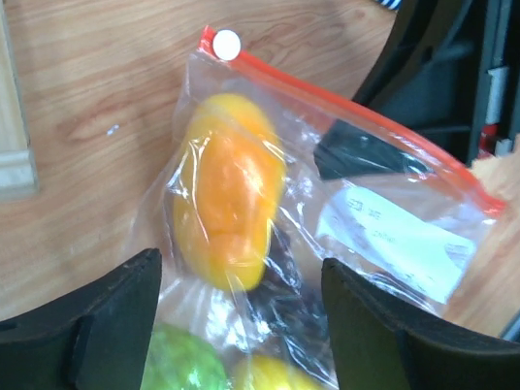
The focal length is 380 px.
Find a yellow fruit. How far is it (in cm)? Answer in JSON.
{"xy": [232, 165], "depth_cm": 21.3}
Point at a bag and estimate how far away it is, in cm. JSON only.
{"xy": [284, 178], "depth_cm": 21.7}
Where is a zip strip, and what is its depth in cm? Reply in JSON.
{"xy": [396, 134], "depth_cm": 19.5}
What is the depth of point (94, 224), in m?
0.24
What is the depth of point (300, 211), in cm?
21.9
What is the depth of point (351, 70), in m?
0.34
